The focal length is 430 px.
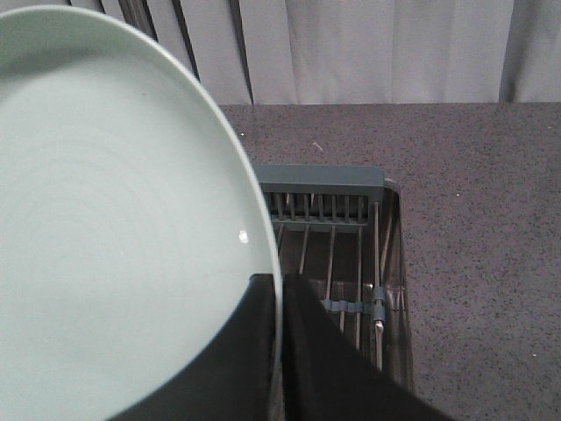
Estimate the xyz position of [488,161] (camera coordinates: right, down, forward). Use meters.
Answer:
(0.253, -0.046, 0.533)

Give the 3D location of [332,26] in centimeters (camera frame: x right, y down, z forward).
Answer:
(7.1, -23.5, 59.3)

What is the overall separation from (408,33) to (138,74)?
518 millimetres

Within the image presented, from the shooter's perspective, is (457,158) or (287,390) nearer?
(287,390)

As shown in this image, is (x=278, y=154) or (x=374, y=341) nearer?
(x=374, y=341)

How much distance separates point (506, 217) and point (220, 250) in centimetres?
41.2

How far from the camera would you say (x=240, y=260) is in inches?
5.56

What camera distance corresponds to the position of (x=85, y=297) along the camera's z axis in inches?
6.21

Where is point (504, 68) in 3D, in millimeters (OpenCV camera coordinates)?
(303, -178, 595)

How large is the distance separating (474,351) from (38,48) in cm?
36.8

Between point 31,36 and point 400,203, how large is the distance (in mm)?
420

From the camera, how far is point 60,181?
16.2cm

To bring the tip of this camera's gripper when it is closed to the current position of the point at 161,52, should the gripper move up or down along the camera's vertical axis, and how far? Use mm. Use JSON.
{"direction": "up", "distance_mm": 75}

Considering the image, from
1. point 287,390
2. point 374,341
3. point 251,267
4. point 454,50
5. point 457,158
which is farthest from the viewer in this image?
point 454,50

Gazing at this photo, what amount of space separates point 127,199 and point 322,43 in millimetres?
522

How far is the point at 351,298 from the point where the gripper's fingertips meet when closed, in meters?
0.35

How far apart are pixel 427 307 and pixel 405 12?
381 millimetres

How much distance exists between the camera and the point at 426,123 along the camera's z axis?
0.60 metres

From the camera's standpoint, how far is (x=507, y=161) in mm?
529

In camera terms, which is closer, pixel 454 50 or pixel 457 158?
pixel 457 158

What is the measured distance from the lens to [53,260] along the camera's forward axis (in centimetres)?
16.2

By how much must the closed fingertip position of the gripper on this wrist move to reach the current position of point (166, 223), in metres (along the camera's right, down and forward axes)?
(-0.039, -0.022, 0.030)

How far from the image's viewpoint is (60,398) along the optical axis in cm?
15.5

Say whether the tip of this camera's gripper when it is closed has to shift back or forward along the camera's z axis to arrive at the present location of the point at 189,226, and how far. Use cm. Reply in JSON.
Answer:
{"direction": "forward", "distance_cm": 2.7}

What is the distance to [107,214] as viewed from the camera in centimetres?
15.7

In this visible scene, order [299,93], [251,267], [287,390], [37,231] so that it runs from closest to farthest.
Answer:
1. [287,390]
2. [251,267]
3. [37,231]
4. [299,93]

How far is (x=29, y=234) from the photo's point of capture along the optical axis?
165mm
